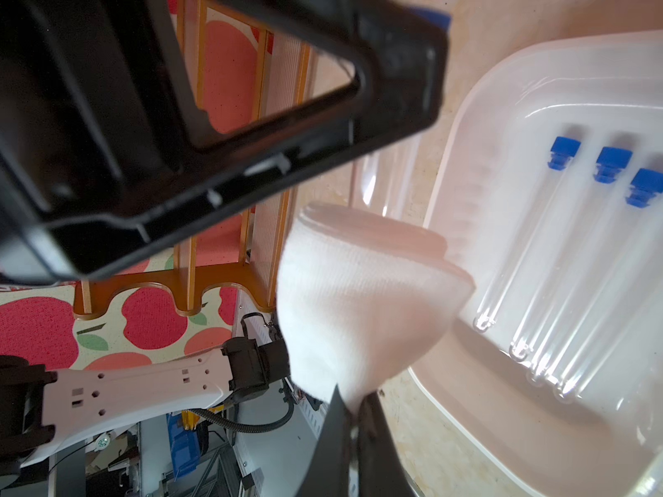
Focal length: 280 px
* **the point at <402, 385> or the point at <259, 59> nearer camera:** the point at <402, 385>
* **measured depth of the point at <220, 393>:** 0.41 m
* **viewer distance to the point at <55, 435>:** 0.29 m
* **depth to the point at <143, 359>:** 0.74 m
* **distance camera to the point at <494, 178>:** 0.23 m
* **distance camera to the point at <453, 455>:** 0.29 m
